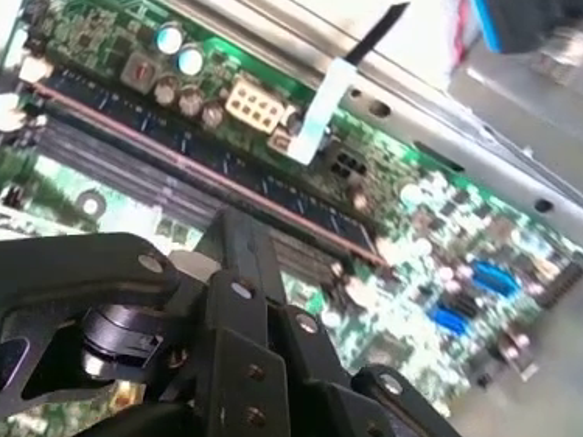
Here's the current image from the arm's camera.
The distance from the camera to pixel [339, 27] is twenty-three centimetres.
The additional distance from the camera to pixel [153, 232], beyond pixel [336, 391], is fifteen centimetres.
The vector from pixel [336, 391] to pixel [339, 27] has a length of seventeen centimetres.
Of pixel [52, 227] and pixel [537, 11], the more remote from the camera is pixel [52, 227].
